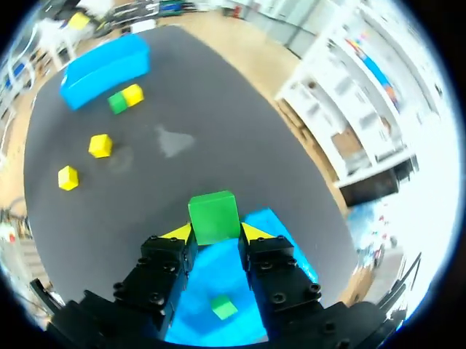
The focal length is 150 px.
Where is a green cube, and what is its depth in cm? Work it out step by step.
Location: (212, 211)
Edge pixels: (191, 222), (237, 213)
Size in the image = sqrt((237 - 191)^2 + (222 - 213)^2) = 47 px
Physical size ≈ 3.6 cm
Depth = focal length * physical size / size in the image = 150 * 3.6 / 47 = 11.5 cm
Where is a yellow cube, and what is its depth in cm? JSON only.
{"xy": [100, 142], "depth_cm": 19.9}
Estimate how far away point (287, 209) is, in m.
0.260
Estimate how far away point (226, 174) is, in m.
0.258
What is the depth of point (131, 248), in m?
0.184
